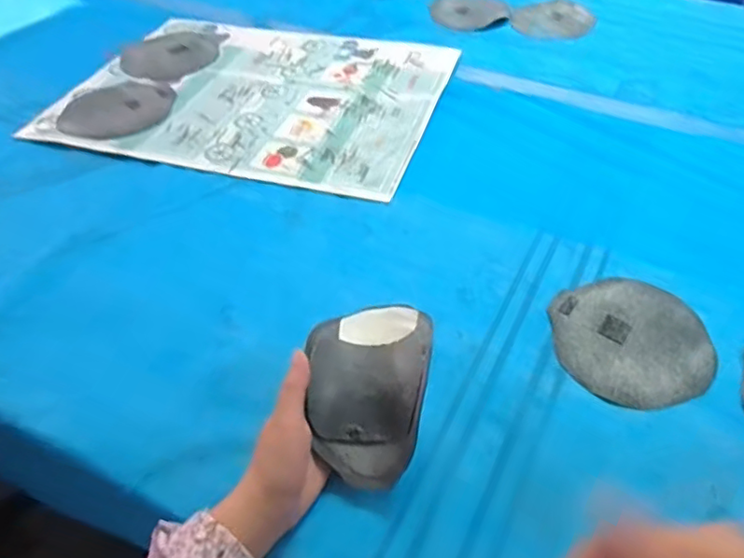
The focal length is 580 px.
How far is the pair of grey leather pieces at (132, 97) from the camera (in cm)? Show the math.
Edge pixels: (95, 139), (213, 26)
Physical size ≈ 25.6 cm
Apparent size = √((213 − 95)² + (139 − 26)²) = 163 px
Distance = focal length × physical size ÷ apparent size = 580 × 25.6 ÷ 163 = 91.1 cm
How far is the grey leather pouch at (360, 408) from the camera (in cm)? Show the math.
Edge pixels: (371, 307), (371, 490)
Physical size ≈ 14.8 cm
Apparent size = 490 − 307 = 183 px
Distance = focal length × physical size ÷ apparent size = 580 × 14.8 ÷ 183 = 46.9 cm
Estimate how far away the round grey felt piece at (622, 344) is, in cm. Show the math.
Edge pixels: (553, 345), (713, 345)
Physical size ≈ 15.5 cm
Apparent size = 713 − 553 = 160 px
Distance = focal length × physical size ÷ apparent size = 580 × 15.5 ÷ 160 = 56.2 cm
